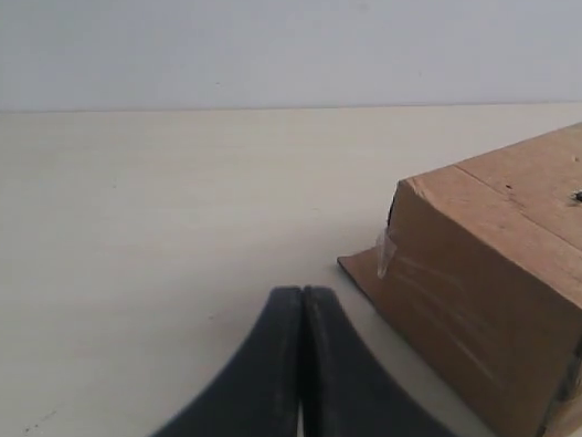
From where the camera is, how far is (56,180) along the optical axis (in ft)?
1.74

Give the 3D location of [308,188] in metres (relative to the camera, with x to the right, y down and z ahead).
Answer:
(0.017, -0.029, 0.526)

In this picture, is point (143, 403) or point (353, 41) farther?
point (353, 41)

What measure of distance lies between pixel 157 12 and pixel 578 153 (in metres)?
0.45

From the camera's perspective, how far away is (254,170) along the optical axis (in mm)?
553

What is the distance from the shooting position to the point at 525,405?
28.4 centimetres

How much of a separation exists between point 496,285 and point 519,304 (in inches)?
0.59

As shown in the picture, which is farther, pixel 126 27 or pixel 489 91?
pixel 489 91

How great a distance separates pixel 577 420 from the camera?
0.986ft

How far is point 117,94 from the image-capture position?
654 mm

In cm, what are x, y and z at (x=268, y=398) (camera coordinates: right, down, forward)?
(-0.3, 2.4, 7.6)

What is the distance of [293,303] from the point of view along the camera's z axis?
10.7 centimetres

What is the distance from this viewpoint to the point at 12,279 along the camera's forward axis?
0.41 metres

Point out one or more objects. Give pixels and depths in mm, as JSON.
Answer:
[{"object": "box", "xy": [525, 284], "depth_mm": 267}]

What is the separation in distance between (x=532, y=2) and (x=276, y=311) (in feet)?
2.17

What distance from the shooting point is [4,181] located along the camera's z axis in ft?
1.73

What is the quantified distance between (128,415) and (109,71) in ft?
1.45

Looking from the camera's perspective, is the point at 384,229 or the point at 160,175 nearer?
the point at 384,229
